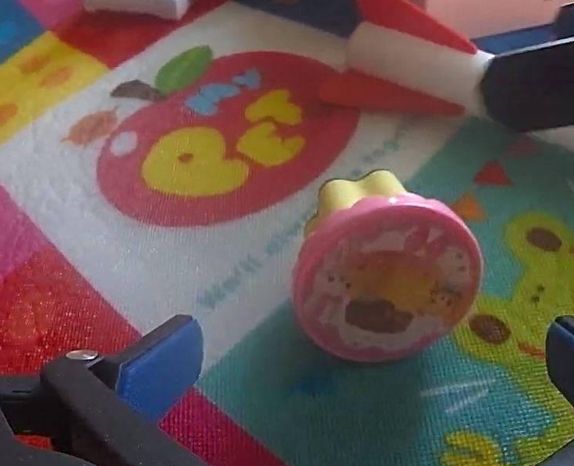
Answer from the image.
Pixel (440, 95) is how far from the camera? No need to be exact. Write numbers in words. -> Twenty-five centimetres
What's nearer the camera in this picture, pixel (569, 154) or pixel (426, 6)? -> Pixel (569, 154)
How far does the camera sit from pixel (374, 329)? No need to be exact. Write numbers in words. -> Fifteen centimetres
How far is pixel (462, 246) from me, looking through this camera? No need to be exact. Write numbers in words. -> Fourteen centimetres
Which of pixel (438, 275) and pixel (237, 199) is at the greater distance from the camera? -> Pixel (237, 199)
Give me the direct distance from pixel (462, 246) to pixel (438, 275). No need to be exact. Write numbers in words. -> One centimetre
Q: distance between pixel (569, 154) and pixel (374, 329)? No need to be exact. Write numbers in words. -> Fourteen centimetres
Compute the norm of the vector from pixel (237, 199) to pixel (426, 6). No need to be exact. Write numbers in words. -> Fourteen centimetres
